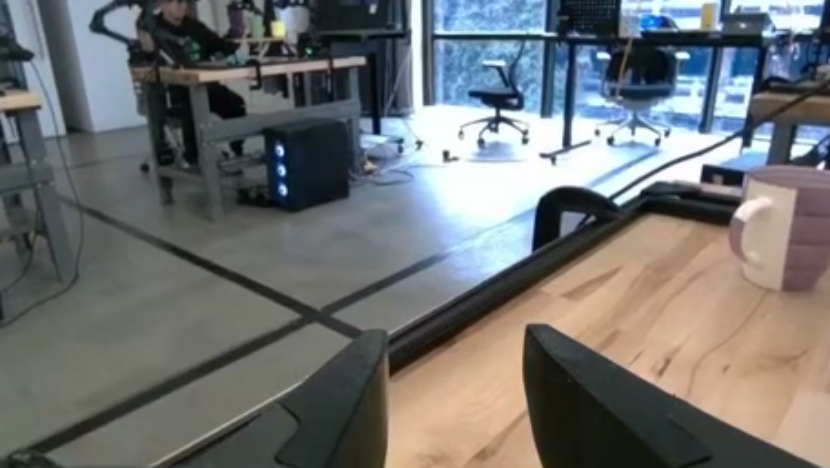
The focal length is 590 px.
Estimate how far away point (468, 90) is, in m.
4.870
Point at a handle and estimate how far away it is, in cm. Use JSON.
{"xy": [754, 206], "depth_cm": 52.7}
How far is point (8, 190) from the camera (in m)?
2.384
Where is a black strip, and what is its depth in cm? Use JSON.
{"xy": [217, 270], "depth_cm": 265.4}
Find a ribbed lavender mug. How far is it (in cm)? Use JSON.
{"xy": [790, 219], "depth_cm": 51.4}
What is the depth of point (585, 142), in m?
4.510
